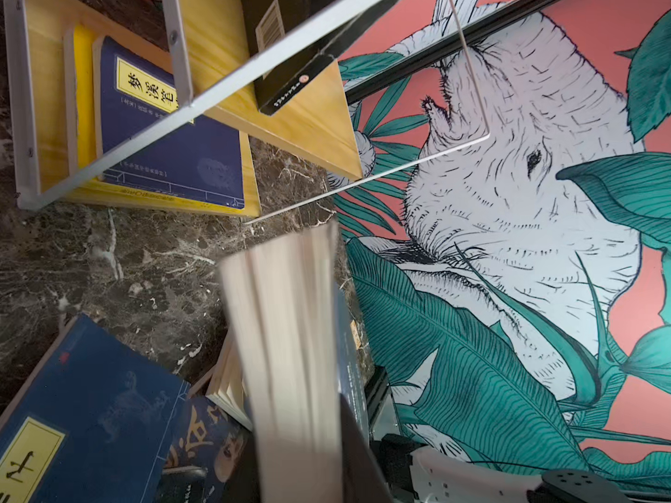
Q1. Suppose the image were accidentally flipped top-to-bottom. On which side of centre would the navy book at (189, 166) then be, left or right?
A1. left

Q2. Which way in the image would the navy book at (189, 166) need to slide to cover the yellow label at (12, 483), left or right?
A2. left

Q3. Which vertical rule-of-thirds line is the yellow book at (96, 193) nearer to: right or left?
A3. left

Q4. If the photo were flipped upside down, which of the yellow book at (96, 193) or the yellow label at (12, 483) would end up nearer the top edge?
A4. the yellow label

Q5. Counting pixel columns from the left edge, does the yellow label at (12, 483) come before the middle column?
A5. yes

